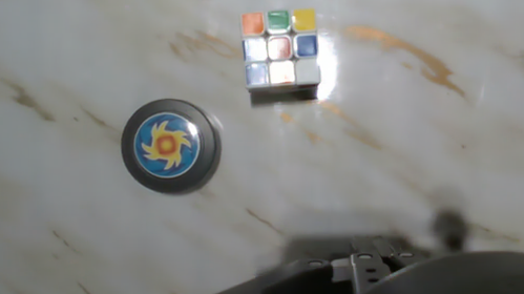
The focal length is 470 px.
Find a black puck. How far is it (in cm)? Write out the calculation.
Location: (171, 144)
Endpoints: (122, 147), (219, 147)
Apparent size = 219 - 122 = 97 px
Real size: about 7.4 cm
Depth = focal length * real size / apparent size = 470 * 7.4 / 97 = 35.9 cm
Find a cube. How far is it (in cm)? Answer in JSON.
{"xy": [278, 42], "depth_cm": 33.6}
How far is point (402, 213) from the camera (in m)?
0.390
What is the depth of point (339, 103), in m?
0.391
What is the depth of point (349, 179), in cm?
39.1
